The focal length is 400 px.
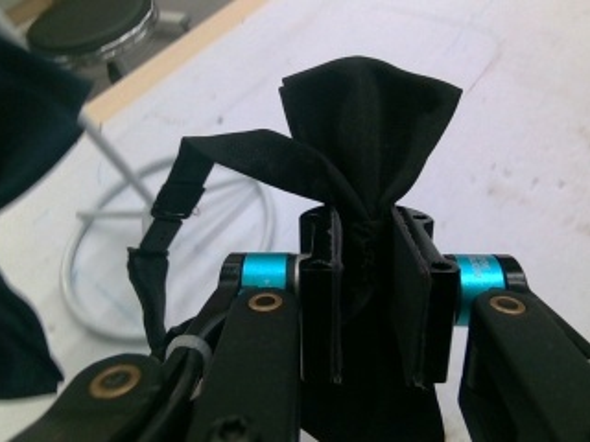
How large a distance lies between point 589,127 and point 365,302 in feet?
0.798

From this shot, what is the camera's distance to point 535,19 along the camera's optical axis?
0.316 metres

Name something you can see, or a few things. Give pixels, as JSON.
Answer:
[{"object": "black fabric bow tie", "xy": [362, 129]}, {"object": "small buckle", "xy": [176, 197]}]

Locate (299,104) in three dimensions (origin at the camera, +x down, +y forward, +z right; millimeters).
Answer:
(-27, 92, 1)

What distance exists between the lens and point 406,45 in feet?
1.081

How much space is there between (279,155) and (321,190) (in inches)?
0.48

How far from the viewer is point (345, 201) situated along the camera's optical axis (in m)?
0.089

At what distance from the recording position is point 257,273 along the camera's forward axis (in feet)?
0.268

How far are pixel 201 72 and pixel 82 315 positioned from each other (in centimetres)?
22.9

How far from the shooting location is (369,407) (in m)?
0.084

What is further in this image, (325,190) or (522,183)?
(522,183)

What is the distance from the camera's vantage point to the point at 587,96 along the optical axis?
10.12 inches

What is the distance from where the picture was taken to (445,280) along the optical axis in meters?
0.072

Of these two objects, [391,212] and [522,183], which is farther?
[522,183]

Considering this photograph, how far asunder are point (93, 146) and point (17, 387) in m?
0.239

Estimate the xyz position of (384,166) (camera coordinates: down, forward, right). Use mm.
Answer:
(-12, 89, 20)

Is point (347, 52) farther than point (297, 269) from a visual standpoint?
Yes

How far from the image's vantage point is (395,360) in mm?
86
